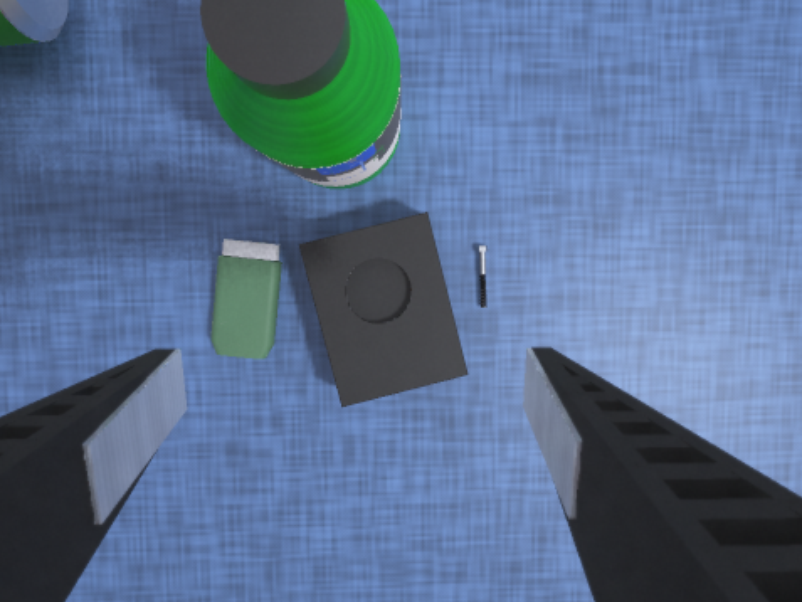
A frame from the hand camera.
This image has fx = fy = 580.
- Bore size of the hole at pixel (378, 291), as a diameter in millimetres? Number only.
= 25
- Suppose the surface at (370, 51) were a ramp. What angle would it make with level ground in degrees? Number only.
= 61
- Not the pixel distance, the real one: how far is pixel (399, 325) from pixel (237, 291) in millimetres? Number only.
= 69
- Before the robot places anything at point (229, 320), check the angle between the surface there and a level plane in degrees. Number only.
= 0
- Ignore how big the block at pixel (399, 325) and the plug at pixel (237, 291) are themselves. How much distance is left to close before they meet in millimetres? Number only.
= 11
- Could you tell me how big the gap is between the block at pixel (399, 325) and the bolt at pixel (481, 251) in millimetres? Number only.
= 13
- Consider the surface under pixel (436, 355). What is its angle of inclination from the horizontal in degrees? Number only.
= 0
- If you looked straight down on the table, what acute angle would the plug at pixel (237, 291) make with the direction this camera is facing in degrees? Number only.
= 6
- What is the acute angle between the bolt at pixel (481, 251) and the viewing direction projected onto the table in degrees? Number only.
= 2
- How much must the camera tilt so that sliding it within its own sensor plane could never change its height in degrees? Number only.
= 6
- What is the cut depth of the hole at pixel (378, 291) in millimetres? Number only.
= 4
